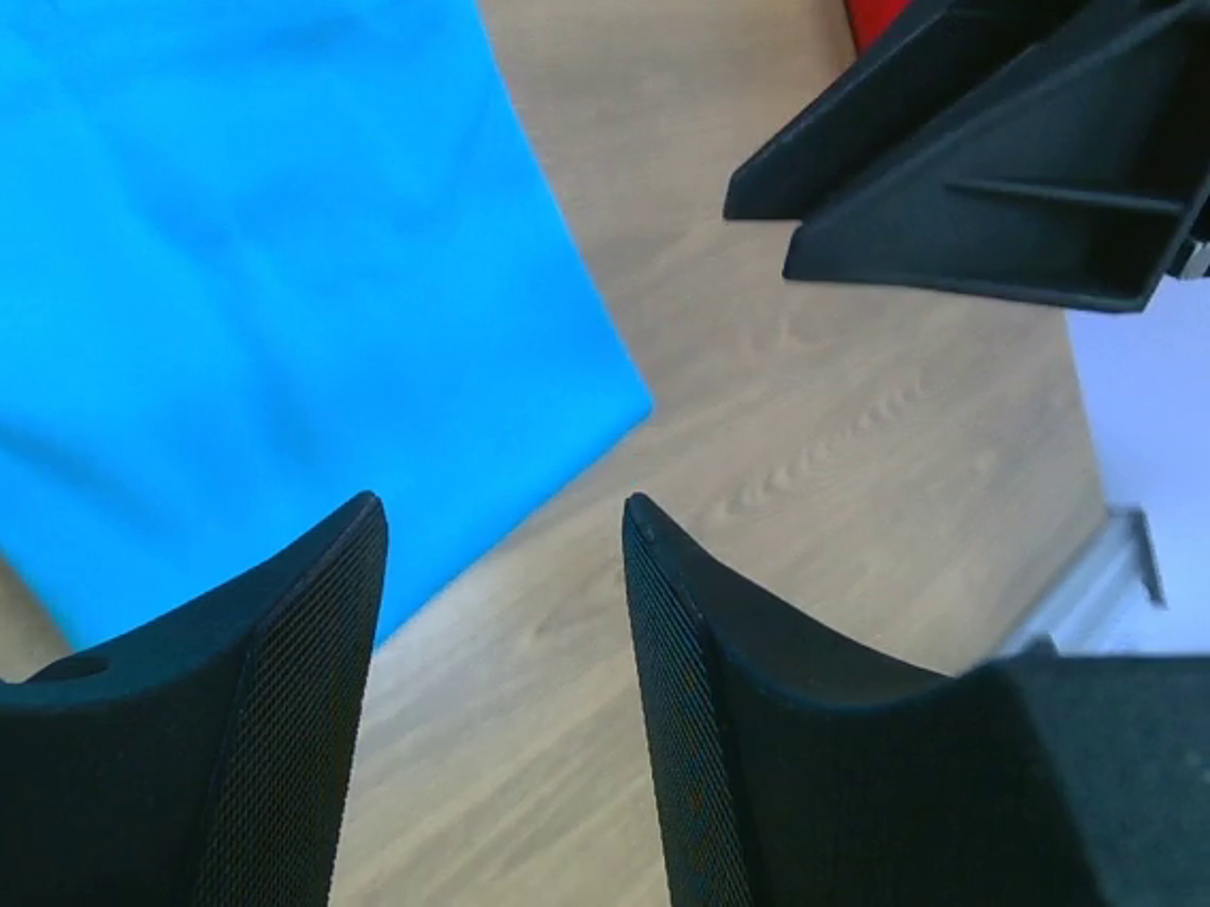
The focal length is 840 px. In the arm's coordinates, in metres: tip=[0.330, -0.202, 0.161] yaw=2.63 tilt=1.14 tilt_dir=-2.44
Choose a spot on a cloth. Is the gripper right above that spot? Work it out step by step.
Cloth: pixel (214, 258)
Where the gripper would land: (238, 517)
Gap right in the picture ≈ -0.012 m
Gap up in the picture ≈ 0.080 m
Picture right, in the arm's axes = (cos(yaw), sin(yaw)) = (cos(2.63), sin(2.63)) = (-0.872, 0.490)
Picture up, in the arm's axes = (-sin(yaw), cos(yaw)) = (-0.490, -0.872)
Move = gap right · picture right + gap up · picture up = -0.012 · (-0.872, 0.490) + 0.080 · (-0.490, -0.872) = (-0.029, -0.076) m
Target = tip + move = (0.330, -0.202) + (-0.029, -0.076) = (0.301, -0.278) m
Length of the move = √((-0.029)² + (-0.076)²) = 0.081 m
Lined up (within 0.02 m)? 0.081 ≥ 0.02, so no
